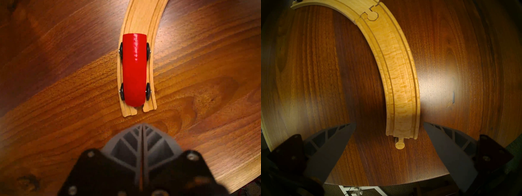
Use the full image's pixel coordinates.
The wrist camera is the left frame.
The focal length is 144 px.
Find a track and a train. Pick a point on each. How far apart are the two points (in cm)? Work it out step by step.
Track: at (143, 8), depth ≈ 15.7 cm
Train: at (135, 70), depth ≈ 13.9 cm
Gap in the image plane ≈ 7.3 cm
Depth gap = 15.7 - 13.9 = 1.8 cm
Total distance = √(gap in the image plane² + depth gap²) = √(7.3² + 1.8²) = 7.5 cm
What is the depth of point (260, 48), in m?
0.176
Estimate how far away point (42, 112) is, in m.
0.170
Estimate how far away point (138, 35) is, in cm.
13.5
